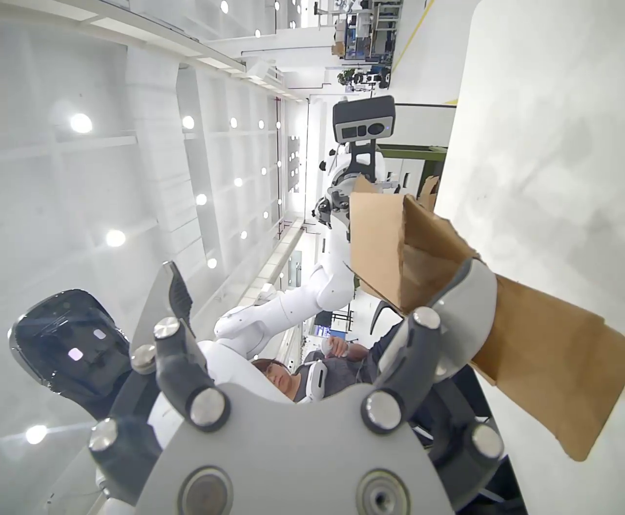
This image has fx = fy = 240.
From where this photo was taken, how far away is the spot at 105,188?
3553 mm or so.
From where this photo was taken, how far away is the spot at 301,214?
8134 mm or so.
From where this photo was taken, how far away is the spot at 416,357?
67 mm or so.
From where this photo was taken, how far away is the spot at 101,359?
422 mm or so.
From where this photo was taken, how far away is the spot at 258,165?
7100 mm or so.
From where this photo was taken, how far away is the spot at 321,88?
6478 mm or so.
